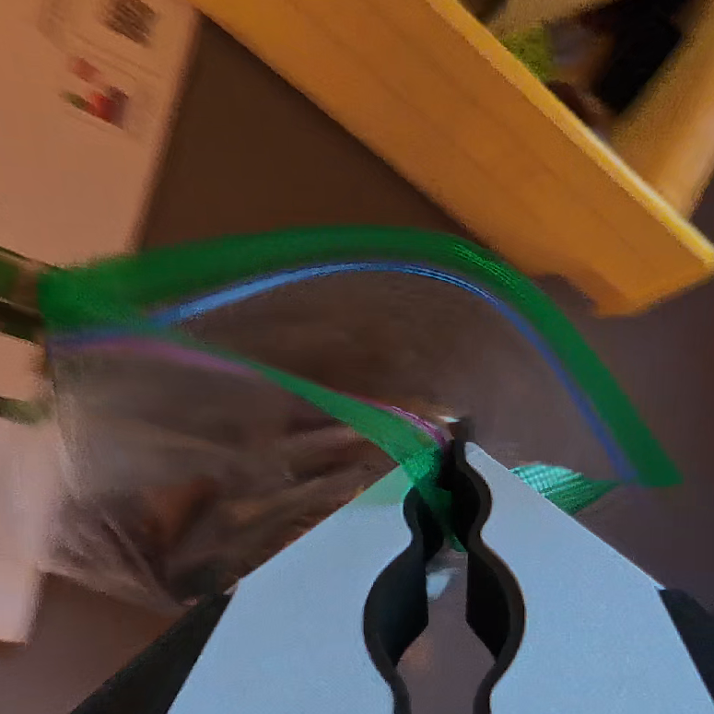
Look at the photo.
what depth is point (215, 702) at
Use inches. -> about 3.0 inches
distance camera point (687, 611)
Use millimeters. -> about 83 millimeters
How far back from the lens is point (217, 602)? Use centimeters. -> about 9.3 centimeters
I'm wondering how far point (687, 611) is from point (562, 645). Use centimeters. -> about 1.7 centimeters
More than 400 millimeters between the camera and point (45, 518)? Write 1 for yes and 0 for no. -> 0
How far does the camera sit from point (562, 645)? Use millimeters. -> about 79 millimeters
